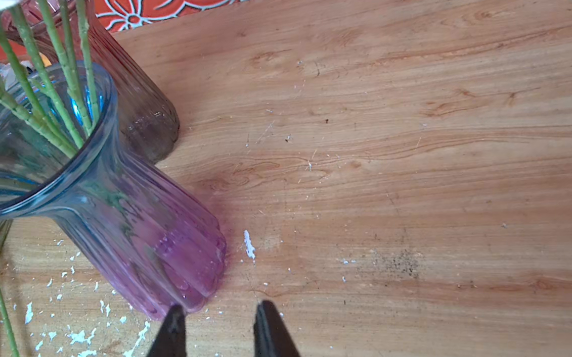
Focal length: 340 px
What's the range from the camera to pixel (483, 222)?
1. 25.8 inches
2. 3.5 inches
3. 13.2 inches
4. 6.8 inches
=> 3
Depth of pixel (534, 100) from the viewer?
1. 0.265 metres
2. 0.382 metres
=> 2
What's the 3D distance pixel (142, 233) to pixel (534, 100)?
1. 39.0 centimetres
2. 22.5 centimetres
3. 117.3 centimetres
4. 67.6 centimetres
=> 1
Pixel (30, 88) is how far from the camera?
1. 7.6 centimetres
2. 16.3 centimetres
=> 2
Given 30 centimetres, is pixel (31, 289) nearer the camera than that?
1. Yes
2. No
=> 2
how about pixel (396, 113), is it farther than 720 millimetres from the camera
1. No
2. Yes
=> 1
